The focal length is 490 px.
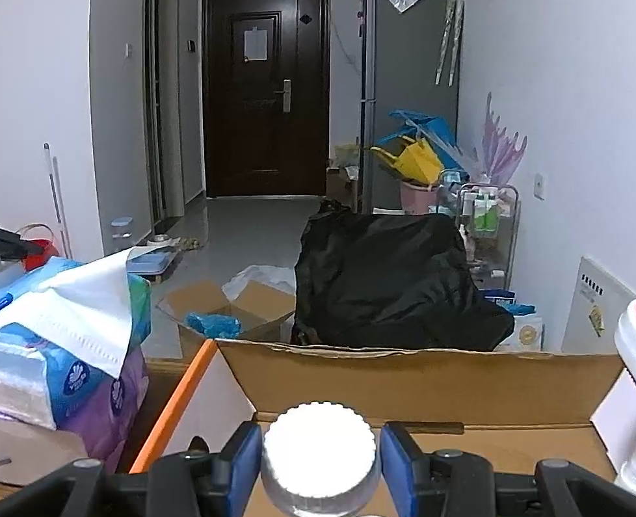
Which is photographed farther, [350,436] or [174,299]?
[174,299]

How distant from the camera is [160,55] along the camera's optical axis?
345.0 cm

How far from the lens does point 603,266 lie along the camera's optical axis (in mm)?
1170

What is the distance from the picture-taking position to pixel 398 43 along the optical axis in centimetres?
257.5

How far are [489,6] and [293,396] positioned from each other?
229.9cm

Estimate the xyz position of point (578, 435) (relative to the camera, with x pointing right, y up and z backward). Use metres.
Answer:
(0.208, -0.135, -0.327)

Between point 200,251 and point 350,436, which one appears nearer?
point 350,436

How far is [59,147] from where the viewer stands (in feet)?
7.486

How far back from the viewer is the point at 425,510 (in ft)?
0.309

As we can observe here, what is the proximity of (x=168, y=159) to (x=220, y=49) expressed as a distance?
1.309 meters

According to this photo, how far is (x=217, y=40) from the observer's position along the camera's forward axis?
413.7 cm

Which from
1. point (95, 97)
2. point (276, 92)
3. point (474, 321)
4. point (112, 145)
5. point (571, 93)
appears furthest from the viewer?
point (276, 92)

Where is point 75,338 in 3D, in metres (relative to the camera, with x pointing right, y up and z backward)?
(-0.146, -0.045, -0.263)

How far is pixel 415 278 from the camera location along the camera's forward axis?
136.5 centimetres

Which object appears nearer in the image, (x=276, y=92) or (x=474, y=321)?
(x=474, y=321)

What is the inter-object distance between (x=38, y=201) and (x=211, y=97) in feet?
7.665

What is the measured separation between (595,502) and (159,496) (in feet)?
0.282

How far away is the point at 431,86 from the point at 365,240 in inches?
65.79

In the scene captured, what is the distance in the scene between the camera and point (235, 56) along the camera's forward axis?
418.7 cm

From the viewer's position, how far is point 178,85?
3.649 m

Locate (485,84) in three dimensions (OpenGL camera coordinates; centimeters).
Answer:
(80.8, 87.0, -218.3)

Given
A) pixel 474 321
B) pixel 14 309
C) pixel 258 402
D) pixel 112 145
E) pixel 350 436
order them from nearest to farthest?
1. pixel 350 436
2. pixel 14 309
3. pixel 258 402
4. pixel 474 321
5. pixel 112 145

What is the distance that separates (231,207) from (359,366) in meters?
3.982
